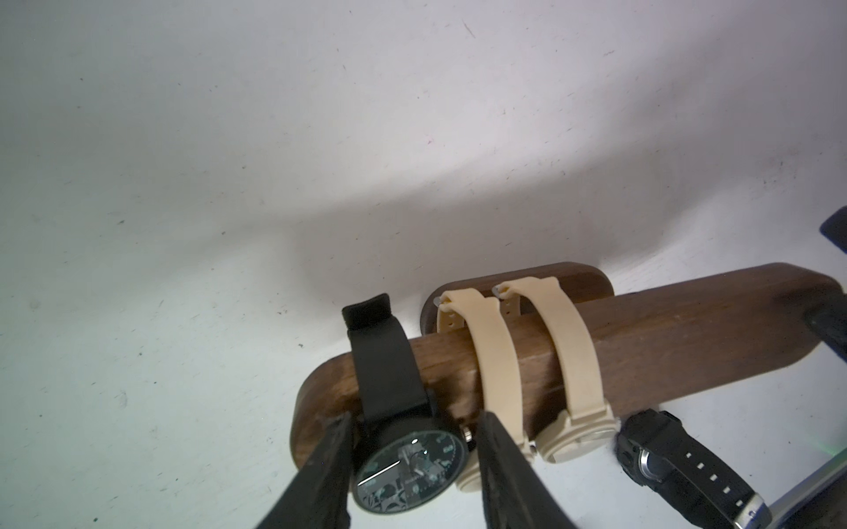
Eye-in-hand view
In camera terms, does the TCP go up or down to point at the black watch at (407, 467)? down
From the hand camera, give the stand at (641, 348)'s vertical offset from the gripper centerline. up by 0.5 cm
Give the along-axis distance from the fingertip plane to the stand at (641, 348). 2.9 cm
